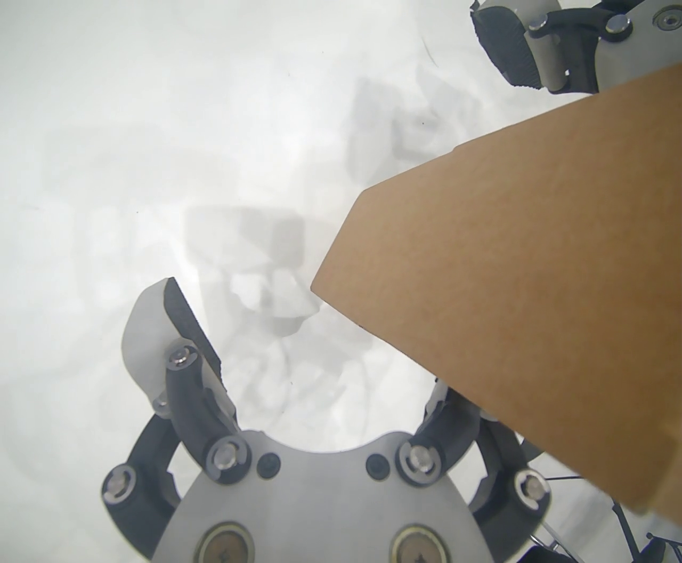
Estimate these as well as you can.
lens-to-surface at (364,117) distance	172 millimeters.
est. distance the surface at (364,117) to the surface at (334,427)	228 millimeters.
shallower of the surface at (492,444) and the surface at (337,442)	The surface at (492,444).
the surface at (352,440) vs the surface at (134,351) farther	The surface at (352,440).
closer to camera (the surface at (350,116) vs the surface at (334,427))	The surface at (350,116).
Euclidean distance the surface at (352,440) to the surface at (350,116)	242 millimeters.
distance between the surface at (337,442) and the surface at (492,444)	152 millimeters.
